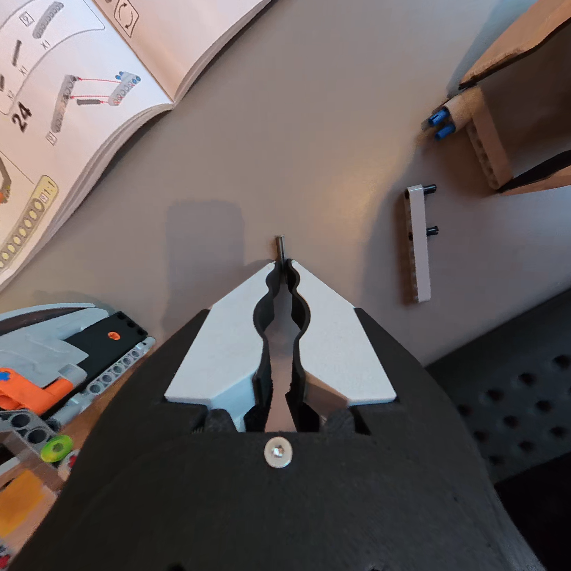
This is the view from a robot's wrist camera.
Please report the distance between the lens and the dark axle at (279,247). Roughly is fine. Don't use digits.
Fifteen centimetres.

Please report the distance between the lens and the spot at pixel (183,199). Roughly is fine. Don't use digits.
Fifteen centimetres.

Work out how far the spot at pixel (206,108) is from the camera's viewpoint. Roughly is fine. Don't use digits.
Thirteen centimetres.

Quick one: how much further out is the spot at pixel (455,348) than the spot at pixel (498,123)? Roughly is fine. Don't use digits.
Four centimetres.

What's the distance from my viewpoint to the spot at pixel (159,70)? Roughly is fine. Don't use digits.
Twelve centimetres.

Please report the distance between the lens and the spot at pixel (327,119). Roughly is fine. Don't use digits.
Thirteen centimetres.

